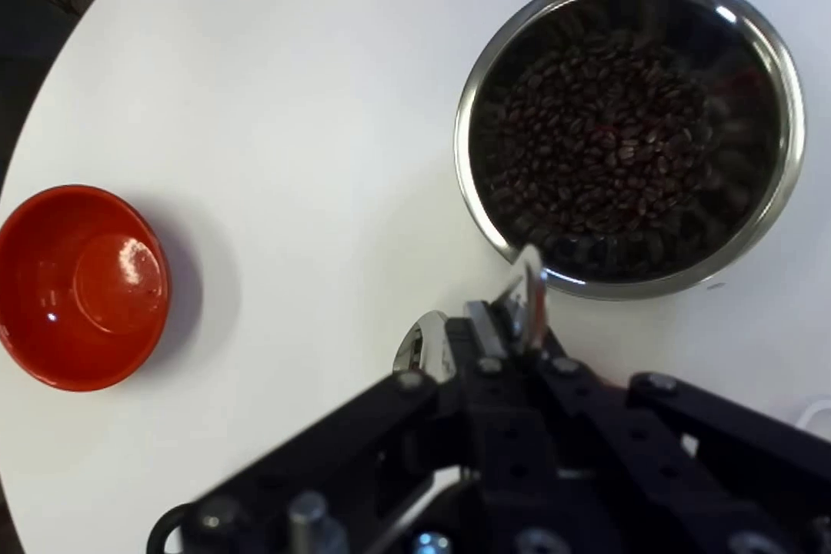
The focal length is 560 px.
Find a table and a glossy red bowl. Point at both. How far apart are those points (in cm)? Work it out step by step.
Table: pixel (295, 193), depth ≈ 46.6 cm
Glossy red bowl: pixel (75, 288), depth ≈ 49.7 cm
Difference in the image plane ≈ 21.4 cm
Depth difference = 49.7 − 46.6 = 3.1 cm
Straight-line distance = √(difference in the image plane² + depth difference²) = √(21.4² + 3.1²) = 21.6 cm
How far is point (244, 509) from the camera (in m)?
0.084
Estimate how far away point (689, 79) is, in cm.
37.4
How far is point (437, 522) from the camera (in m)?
0.086
